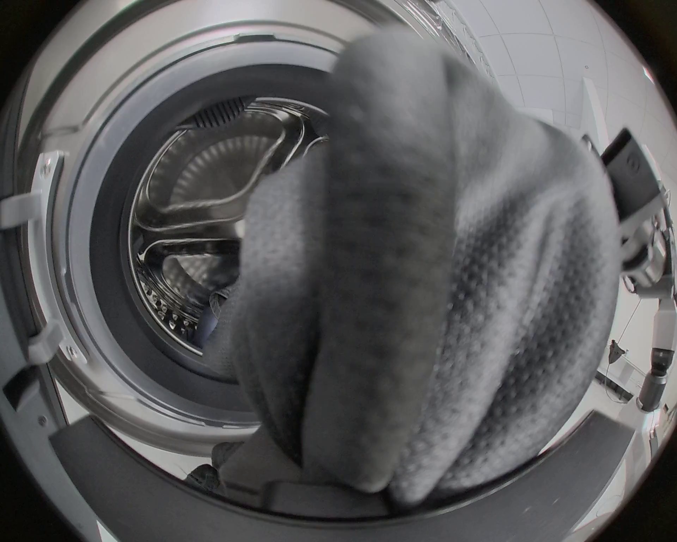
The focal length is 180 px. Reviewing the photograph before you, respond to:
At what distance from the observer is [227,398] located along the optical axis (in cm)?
14.0

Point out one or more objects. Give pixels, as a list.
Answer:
- steel drum (183, 233)

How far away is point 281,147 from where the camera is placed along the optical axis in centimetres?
31.3

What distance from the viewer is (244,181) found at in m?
0.294

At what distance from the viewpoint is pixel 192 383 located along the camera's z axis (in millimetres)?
125

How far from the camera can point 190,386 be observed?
0.120 metres
